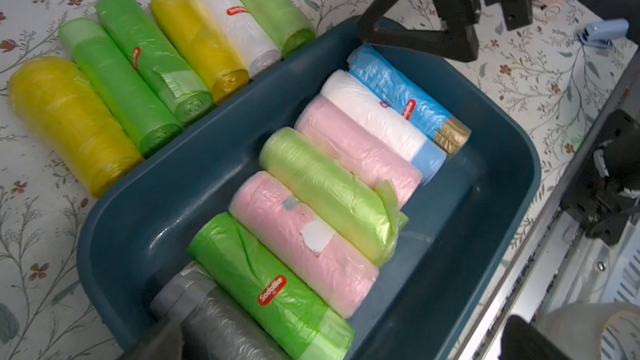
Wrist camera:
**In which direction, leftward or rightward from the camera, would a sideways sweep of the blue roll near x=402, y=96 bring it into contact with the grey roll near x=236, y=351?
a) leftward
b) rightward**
a

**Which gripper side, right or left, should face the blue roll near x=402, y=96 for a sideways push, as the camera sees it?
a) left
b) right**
b

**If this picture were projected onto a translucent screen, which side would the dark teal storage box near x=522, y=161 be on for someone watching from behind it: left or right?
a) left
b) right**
a

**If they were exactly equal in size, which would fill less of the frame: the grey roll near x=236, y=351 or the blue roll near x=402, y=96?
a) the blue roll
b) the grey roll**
a

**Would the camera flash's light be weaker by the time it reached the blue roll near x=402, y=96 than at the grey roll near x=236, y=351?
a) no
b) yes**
b

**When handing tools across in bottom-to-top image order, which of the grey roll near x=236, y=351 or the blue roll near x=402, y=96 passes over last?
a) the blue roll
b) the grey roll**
a

